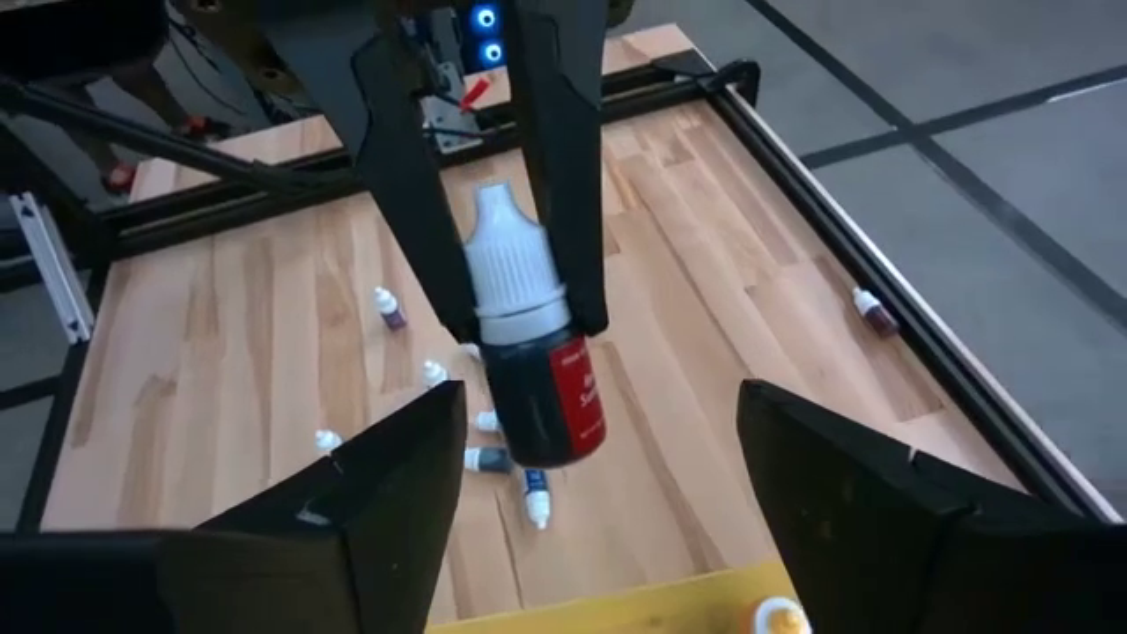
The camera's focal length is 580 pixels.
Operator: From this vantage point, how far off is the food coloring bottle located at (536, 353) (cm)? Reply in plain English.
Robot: The z-distance from the camera to the food coloring bottle located at (536, 353) is 9.1 centimeters.
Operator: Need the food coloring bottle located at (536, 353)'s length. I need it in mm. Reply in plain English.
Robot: Measured along its longest side, the food coloring bottle located at (536, 353) is about 48 millimeters.
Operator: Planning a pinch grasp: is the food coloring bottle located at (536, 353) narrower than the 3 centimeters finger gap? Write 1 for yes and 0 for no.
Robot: 1
